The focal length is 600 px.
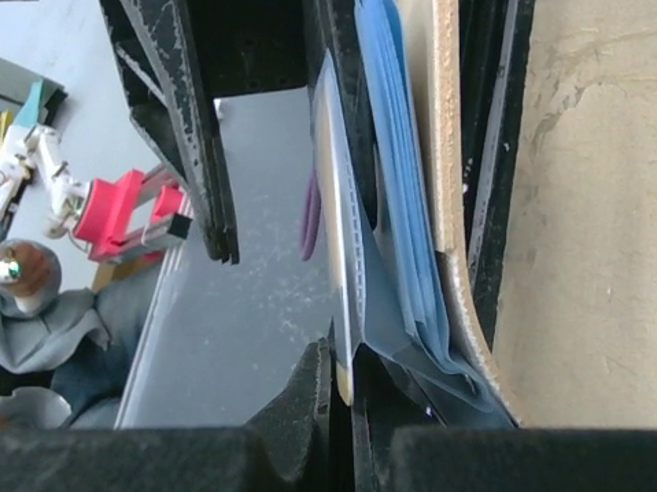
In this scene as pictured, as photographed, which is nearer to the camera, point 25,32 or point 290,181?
point 290,181

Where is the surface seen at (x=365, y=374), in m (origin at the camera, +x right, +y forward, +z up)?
(0.007, 0.107, -0.023)

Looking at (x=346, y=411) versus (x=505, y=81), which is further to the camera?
(x=505, y=81)

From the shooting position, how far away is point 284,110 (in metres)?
0.640

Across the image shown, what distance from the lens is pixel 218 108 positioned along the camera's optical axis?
0.827 metres

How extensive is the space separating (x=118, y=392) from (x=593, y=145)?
1.016 metres

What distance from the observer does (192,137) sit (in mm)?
134

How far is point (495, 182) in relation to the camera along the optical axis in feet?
1.089

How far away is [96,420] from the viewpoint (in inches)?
40.29

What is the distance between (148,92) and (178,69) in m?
0.053

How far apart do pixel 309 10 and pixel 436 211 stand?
0.326 feet

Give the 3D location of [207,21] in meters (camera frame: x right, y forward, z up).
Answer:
(-0.038, 0.184, 0.070)

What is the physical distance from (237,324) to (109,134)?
6.621 ft

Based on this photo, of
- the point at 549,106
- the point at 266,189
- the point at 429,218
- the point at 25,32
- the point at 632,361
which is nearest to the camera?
the point at 429,218

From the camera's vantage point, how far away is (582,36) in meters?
0.310

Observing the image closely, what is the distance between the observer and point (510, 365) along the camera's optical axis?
28.4 centimetres

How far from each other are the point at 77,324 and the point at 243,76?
3.511 ft

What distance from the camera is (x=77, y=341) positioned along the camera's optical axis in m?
1.129

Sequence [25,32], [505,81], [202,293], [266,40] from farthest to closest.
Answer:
[25,32]
[202,293]
[505,81]
[266,40]

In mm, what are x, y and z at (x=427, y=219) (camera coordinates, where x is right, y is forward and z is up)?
(16, 95, 4)

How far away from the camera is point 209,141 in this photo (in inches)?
5.30

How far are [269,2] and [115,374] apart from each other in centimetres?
104.1

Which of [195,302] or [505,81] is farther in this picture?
[195,302]
